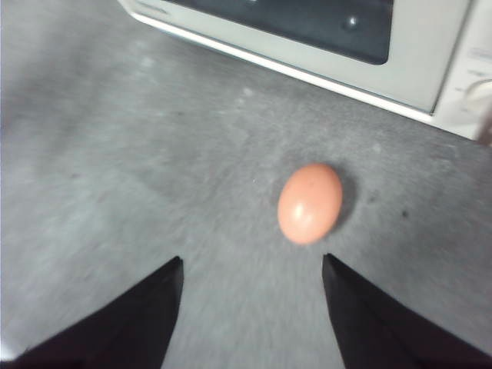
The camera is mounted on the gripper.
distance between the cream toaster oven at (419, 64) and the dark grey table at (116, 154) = 268 mm.
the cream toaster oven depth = 194 mm.
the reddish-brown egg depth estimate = 236 mm.
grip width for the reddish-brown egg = 45 mm.
